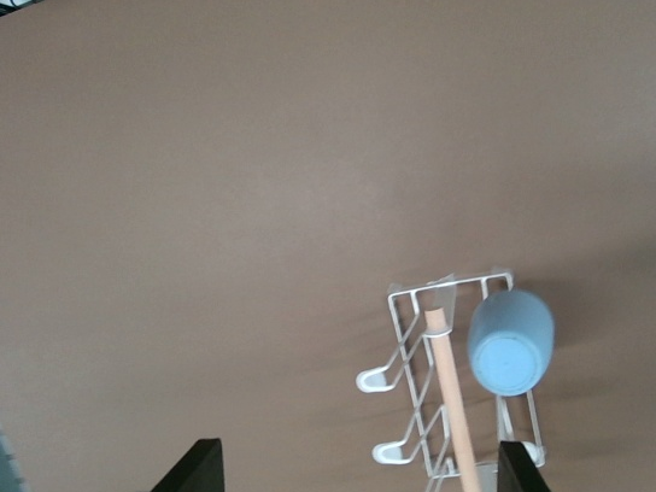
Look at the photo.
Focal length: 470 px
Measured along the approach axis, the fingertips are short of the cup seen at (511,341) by 18.9cm.
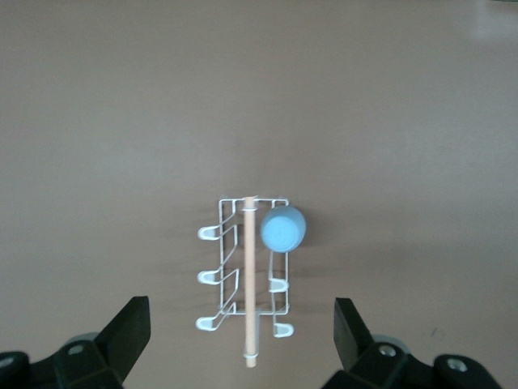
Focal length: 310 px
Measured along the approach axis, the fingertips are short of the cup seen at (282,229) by 29.7cm.
